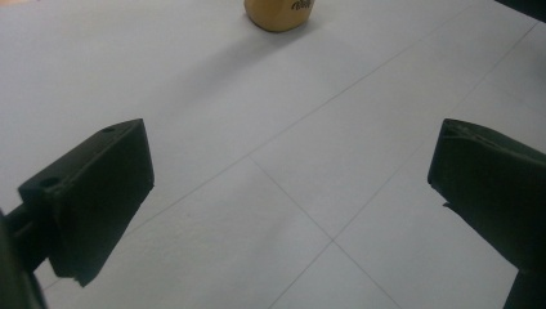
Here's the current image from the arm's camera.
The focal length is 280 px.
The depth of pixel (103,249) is 6.5 cm.
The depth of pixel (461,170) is 7.3 cm.
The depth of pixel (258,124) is 25.0 cm.
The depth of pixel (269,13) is 31.3 cm.
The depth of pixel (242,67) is 29.0 cm.
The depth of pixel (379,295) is 18.1 cm.
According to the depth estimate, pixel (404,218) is 21.7 cm from the camera.
